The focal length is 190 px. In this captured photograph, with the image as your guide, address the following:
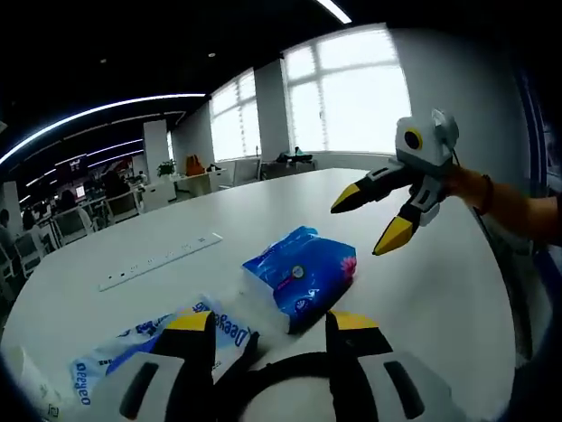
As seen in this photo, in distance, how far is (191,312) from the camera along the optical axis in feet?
0.582

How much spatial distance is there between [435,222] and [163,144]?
611.9 centimetres

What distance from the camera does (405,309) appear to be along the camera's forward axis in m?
0.170

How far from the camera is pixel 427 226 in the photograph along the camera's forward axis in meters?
0.374

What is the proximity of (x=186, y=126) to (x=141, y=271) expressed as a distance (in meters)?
6.179

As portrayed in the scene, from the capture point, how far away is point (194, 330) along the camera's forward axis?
7.5cm

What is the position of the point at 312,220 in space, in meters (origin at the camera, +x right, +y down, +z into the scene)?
(0.079, 0.022, 0.482)

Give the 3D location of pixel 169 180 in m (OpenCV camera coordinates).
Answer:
(-1.949, -0.573, 2.951)

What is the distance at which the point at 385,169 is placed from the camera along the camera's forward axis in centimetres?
23.9

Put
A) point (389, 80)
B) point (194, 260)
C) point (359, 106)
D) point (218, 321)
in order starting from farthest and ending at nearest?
point (359, 106)
point (389, 80)
point (194, 260)
point (218, 321)

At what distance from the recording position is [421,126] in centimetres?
16.6

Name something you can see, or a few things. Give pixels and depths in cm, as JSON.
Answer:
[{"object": "white table", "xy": [423, 294], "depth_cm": 18.4}]

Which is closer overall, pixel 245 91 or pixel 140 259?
pixel 140 259

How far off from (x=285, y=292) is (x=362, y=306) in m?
0.097

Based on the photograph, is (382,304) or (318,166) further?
(318,166)

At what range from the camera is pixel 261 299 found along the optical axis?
0.192 m

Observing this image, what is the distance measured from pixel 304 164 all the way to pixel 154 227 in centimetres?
216.9

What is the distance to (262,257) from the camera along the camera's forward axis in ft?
0.670
